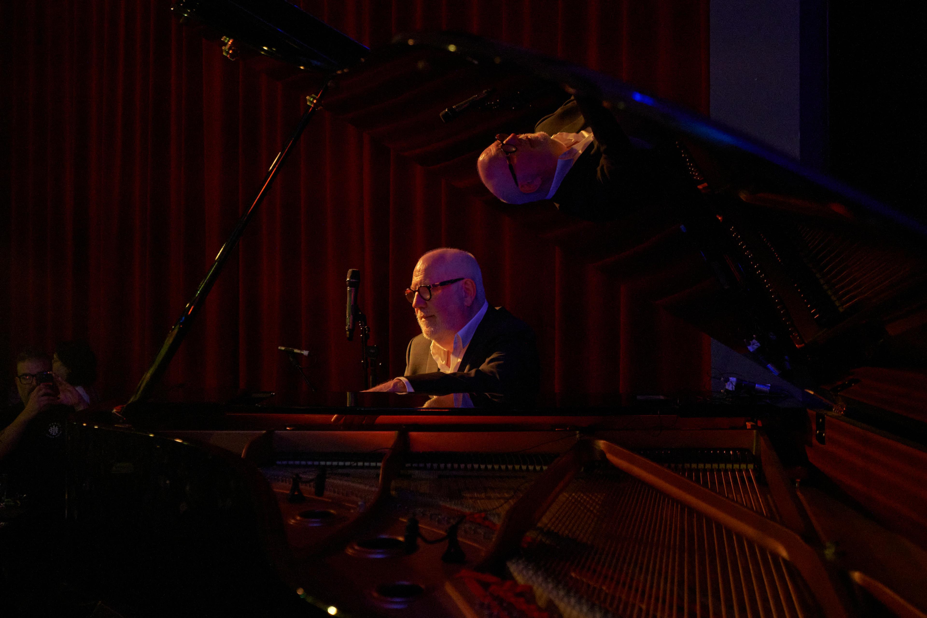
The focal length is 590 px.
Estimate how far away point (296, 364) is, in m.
2.555
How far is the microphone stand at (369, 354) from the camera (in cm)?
242.4
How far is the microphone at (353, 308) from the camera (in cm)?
228.3
